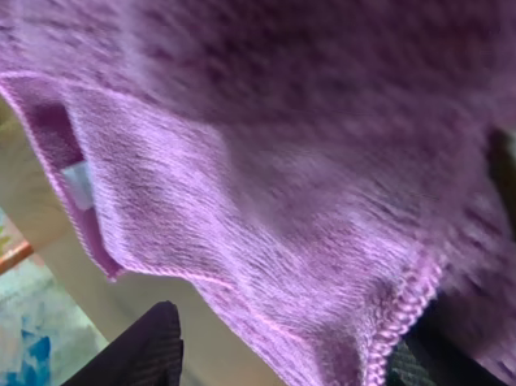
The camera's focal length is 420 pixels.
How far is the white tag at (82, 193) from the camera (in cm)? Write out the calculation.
Physical span ≈ 1.7 cm
Endpoints: (73, 166), (87, 208)
Apparent span = √((87 - 73)² + (208 - 166)²) = 44 px
Depth = focal length × physical span / apparent span = 420 × 1.7 / 44 = 16.2 cm
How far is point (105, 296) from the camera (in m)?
0.472
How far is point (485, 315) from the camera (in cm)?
7.3
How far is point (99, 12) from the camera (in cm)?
7.4
